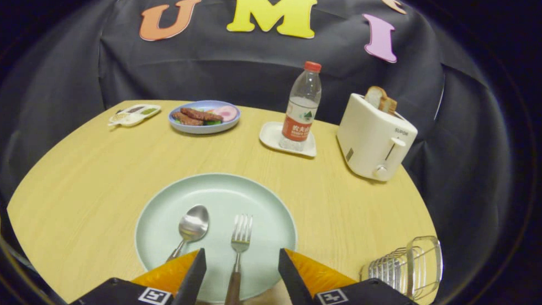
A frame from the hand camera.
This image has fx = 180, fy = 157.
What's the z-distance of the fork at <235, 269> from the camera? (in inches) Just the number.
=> 6.1
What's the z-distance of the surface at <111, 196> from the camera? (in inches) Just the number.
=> 7.9
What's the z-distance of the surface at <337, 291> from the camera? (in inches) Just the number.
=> 2.3
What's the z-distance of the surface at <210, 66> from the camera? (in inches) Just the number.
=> 24.6
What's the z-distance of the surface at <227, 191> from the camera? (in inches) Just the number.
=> 10.2
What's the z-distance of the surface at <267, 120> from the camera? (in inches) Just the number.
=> 21.7
